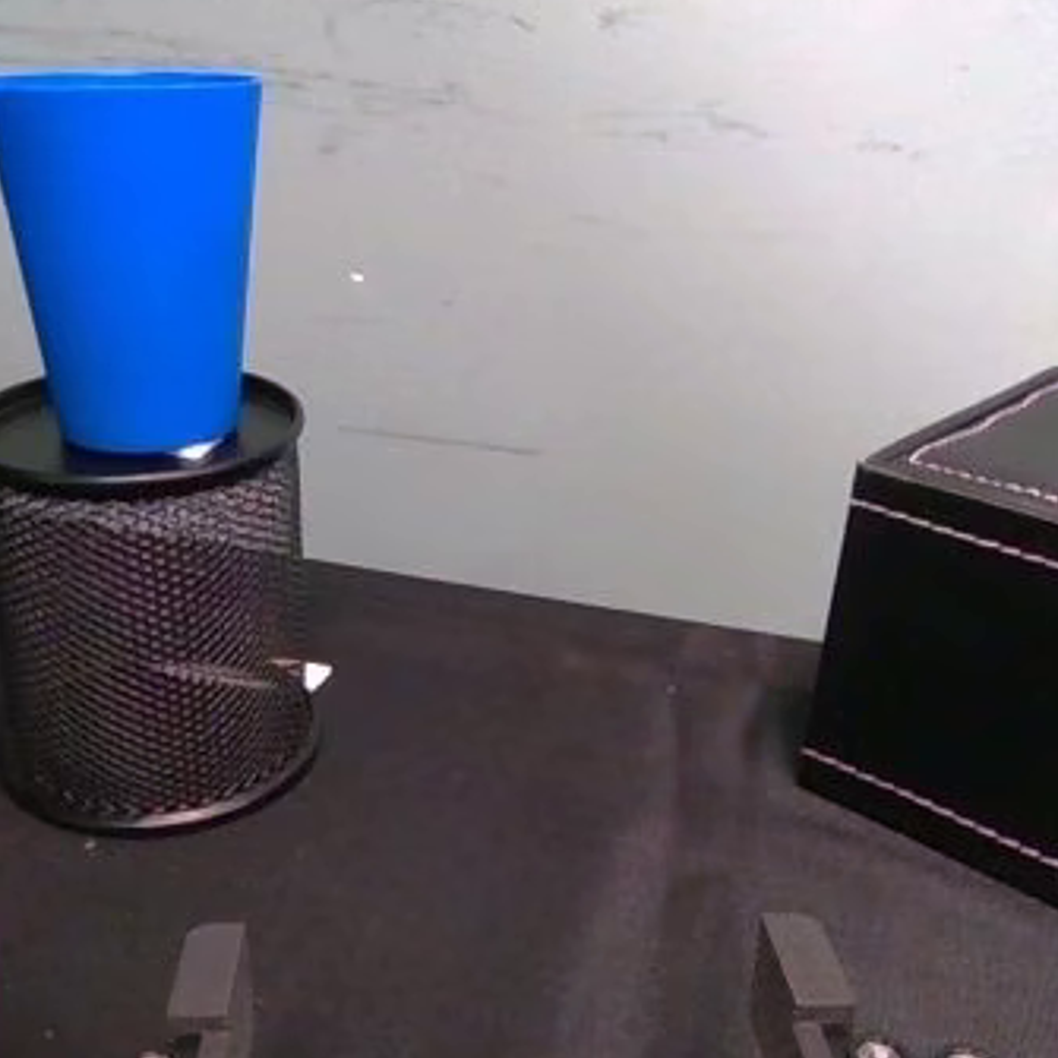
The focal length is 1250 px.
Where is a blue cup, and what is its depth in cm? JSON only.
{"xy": [121, 165], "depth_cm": 25.6}
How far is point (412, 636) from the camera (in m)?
0.412
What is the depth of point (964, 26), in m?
0.548
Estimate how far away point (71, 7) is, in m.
0.690
